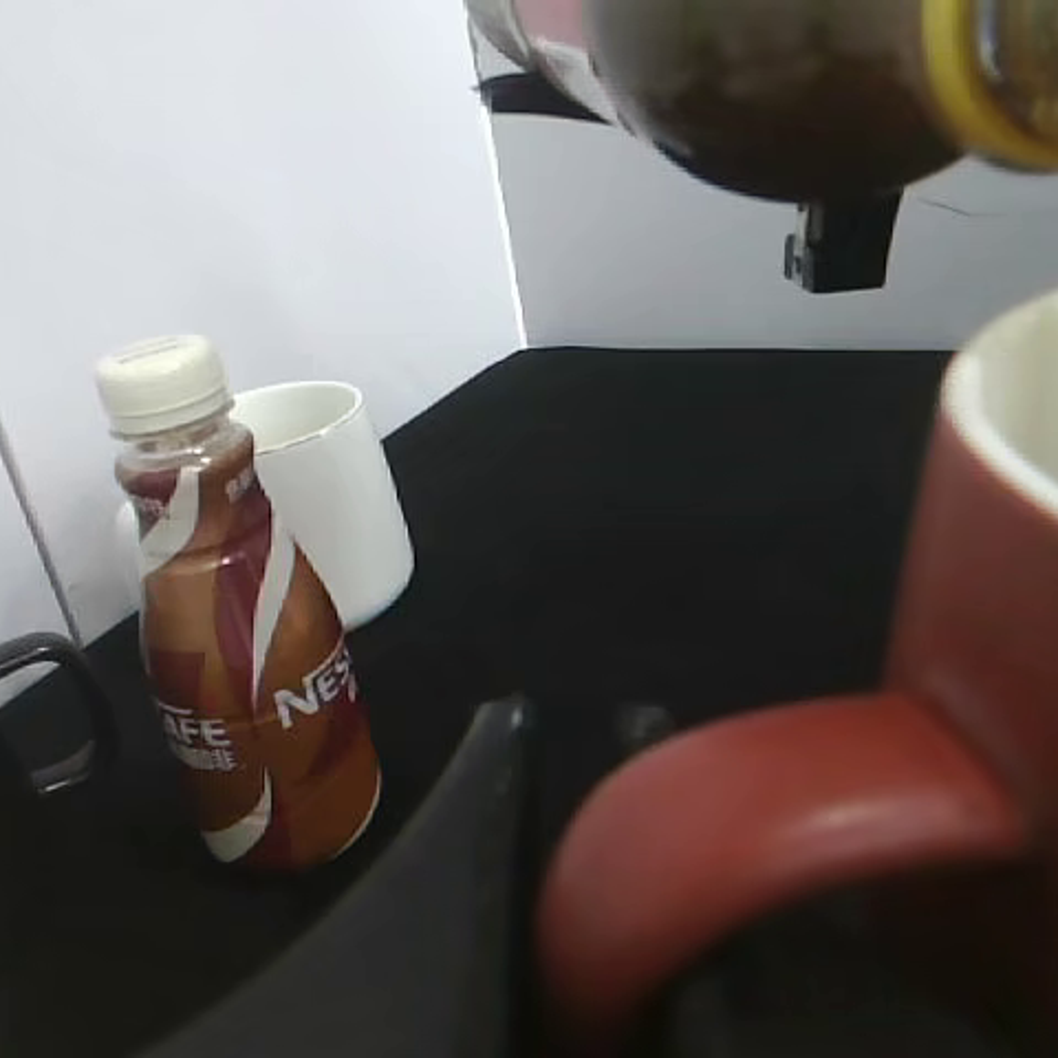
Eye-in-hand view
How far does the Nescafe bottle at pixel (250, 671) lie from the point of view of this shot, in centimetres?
30.8 centimetres.
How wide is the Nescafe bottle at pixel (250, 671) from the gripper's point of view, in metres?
0.051 metres.
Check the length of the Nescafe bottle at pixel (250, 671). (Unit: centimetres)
16.1 centimetres.
